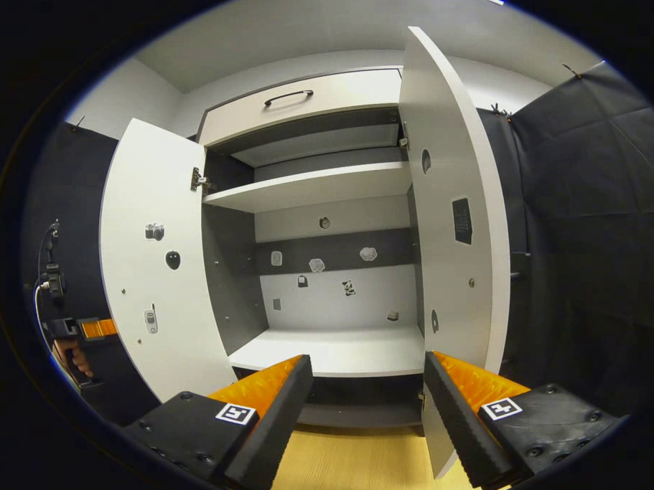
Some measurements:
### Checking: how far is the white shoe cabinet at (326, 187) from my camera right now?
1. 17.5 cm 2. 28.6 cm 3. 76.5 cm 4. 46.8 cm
4.

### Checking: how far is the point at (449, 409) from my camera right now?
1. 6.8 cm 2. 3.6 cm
1.

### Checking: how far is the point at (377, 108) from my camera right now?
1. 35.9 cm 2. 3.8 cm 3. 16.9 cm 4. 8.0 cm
1.

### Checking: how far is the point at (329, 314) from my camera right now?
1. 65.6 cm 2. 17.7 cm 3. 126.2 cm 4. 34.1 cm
1.

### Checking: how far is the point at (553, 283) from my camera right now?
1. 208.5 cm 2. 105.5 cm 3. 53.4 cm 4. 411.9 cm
3.

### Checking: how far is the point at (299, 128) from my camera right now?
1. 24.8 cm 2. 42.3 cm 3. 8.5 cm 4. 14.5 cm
2.

